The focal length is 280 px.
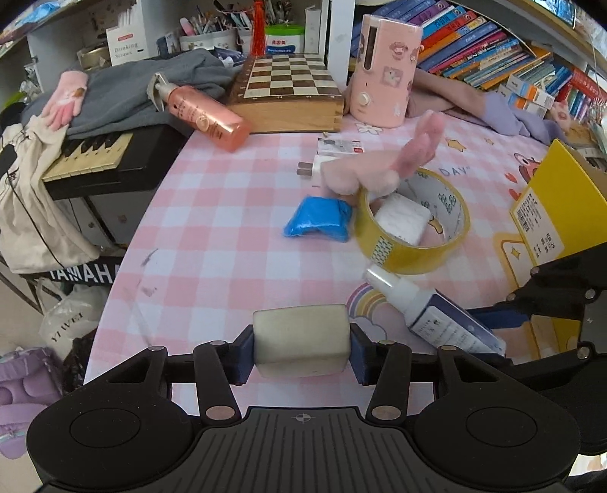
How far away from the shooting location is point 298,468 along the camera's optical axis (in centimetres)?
4.3

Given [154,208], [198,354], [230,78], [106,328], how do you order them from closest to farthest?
[198,354]
[106,328]
[154,208]
[230,78]

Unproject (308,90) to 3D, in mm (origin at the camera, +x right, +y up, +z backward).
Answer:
(5, 226, -325)

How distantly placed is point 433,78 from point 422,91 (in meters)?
0.046

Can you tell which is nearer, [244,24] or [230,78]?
[230,78]

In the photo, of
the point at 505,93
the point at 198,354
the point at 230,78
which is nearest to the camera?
the point at 198,354

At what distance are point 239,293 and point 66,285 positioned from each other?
957 mm

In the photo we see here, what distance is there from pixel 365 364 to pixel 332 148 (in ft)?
0.841

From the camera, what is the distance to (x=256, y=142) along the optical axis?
325 millimetres

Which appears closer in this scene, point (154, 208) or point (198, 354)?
point (198, 354)

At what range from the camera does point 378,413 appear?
60 mm

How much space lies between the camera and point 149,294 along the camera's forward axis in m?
0.200

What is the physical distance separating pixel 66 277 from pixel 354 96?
961 millimetres

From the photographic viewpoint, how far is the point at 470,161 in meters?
0.341

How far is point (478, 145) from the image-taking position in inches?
14.82

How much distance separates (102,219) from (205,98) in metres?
0.885

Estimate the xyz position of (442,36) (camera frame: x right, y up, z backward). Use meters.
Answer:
(0.297, 0.484, -0.411)

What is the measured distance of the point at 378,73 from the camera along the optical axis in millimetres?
301

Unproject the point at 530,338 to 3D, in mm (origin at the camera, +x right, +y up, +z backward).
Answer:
(203, -69, -189)

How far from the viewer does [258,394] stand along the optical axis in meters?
0.165

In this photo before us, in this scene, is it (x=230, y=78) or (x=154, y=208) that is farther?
(x=230, y=78)

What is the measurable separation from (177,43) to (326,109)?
1.737ft

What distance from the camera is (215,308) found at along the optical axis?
0.649 feet
